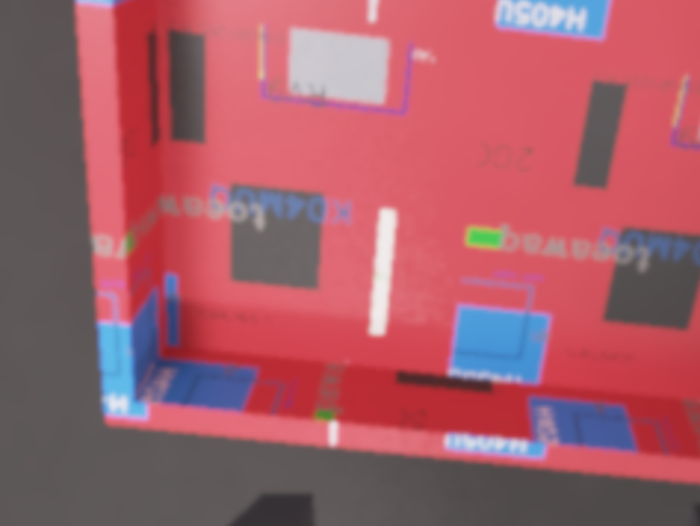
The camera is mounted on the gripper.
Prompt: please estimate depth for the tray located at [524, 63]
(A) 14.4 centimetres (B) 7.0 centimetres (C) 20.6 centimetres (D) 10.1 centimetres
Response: (C)

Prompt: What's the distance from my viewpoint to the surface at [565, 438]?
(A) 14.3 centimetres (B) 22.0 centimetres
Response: (B)

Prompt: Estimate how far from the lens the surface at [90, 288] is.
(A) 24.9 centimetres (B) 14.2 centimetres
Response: (A)

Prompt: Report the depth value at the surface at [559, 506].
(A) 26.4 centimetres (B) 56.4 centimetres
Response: (A)

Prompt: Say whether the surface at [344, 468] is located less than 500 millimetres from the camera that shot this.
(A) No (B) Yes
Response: (B)

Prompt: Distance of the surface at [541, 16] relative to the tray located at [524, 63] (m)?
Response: 0.011 metres

